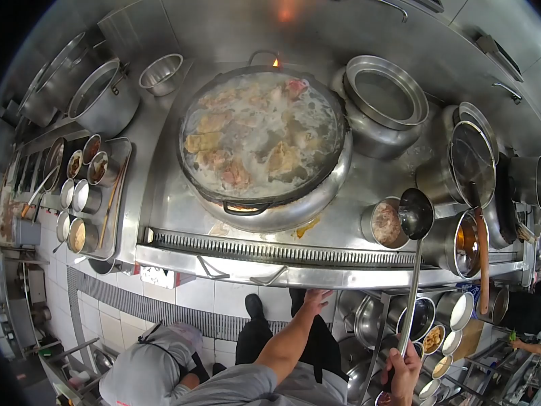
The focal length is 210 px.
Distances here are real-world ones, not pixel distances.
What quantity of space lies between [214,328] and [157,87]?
146.7 cm

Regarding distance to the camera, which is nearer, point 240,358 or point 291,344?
point 291,344

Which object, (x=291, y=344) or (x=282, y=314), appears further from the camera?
(x=282, y=314)

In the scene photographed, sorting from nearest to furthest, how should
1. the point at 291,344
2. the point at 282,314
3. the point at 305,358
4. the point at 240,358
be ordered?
1. the point at 291,344
2. the point at 305,358
3. the point at 240,358
4. the point at 282,314

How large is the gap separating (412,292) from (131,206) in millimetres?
829

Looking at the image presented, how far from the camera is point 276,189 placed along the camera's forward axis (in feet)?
1.580

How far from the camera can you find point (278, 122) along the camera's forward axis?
516mm

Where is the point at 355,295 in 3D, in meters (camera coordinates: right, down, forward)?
(0.435, 0.475, 0.932)

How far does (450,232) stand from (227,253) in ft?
2.317

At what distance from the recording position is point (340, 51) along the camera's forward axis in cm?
62.9

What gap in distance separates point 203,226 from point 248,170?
266mm

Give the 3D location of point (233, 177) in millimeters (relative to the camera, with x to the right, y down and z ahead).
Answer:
(-84, -58, 462)

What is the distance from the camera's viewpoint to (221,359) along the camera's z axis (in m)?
1.135

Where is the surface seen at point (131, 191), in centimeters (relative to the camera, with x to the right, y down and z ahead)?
(-47.1, -4.6, 59.1)

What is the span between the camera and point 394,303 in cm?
54.0

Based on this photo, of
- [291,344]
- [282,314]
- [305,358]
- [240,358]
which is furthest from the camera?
[282,314]

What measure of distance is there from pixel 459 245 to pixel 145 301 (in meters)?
1.875

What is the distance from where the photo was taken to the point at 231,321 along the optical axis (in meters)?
1.298

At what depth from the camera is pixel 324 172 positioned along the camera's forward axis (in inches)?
19.28

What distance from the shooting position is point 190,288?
1.262 meters

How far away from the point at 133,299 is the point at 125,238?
1093 millimetres

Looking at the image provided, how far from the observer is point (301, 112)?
0.520 meters

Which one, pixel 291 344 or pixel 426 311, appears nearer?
pixel 291 344
